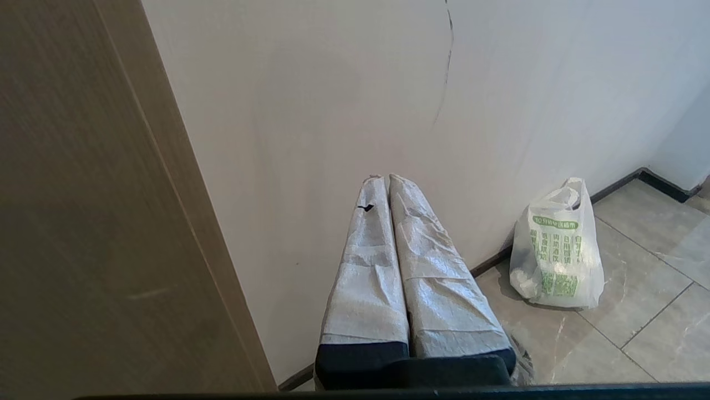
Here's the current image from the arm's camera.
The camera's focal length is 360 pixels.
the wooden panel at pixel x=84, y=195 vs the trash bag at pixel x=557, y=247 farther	The trash bag.
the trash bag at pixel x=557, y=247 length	31.9 cm.
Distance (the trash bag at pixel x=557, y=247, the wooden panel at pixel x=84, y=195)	106.0 cm.
